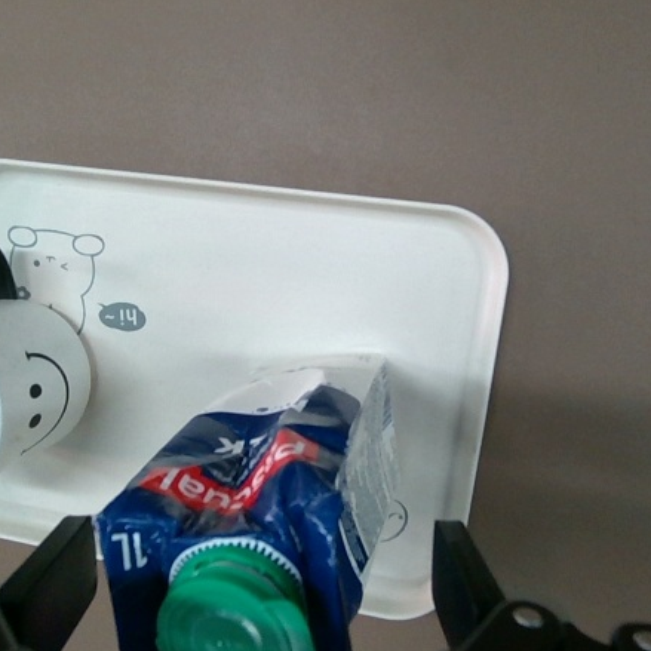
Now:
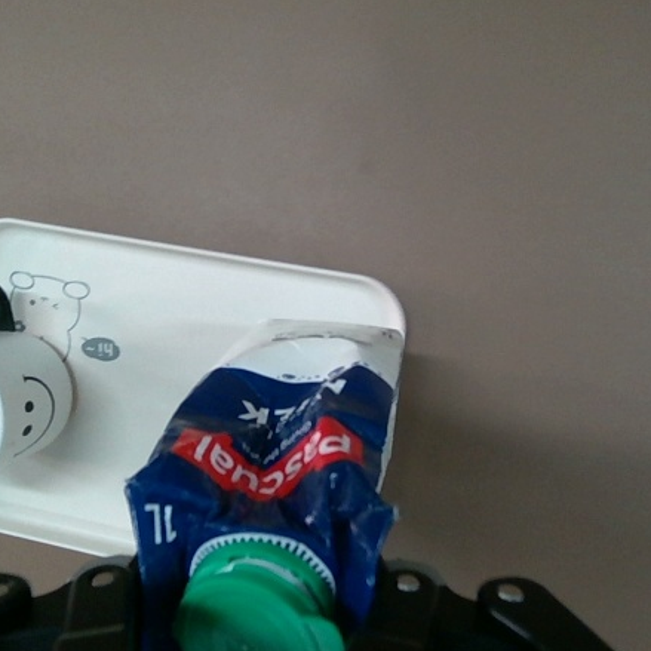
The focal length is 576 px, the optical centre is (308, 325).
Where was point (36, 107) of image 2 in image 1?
[25, 17]
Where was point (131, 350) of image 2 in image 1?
[159, 317]
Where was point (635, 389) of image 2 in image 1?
out of view
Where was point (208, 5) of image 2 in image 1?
out of view
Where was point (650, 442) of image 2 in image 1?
out of view
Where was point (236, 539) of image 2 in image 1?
moved
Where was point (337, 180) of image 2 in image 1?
[412, 83]
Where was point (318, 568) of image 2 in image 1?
moved
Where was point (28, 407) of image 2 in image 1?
[35, 391]
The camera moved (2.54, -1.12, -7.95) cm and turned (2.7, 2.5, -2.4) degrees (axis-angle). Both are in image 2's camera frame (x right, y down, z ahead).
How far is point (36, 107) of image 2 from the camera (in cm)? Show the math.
Same point in image 1: (25, 17)
Lens distortion: small
Corrected for the turn = (25, 17) rotated by (-2.7, -2.5, 2.4) degrees = (13, 33)
Shift in y = 33 - 107 = -74 px
Pixels from centre = 33 - 325 = -292 px
Depth = (focal length × move down - pixels from centre × move ahead) / shift = (576 × (-1.12) - (-292) × (-7.95)) / (-74) = (-645.12 - 2321.4) / (-74) = -2966.52 / (-74) = 40.1 cm
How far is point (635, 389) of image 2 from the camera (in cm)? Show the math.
Same point in image 1: out of view, so can't triangulate
Depth by eye ≈ 35.9 cm
